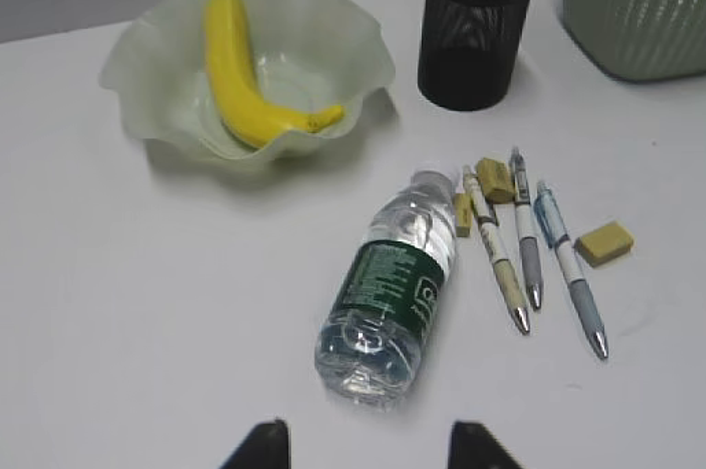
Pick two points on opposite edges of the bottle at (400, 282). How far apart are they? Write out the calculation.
True size ~ 5.3 cm
Endpoints: (351, 267), (439, 295)
Size in pixels = sqrt((439 - 351)**2 + (295 - 267)**2) = 92 px
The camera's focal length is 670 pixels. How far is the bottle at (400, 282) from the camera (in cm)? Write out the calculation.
Distance from the camera = focal length * true size / size in pixels = 670 * 5.3 / 92 = 38.6 cm
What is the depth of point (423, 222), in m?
0.405
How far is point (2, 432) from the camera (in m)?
0.383
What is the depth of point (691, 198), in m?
0.488
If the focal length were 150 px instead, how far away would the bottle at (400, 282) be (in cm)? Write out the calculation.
Distance from the camera = focal length * true size / size in pixels = 150 * 5.3 / 92 = 8.6 cm
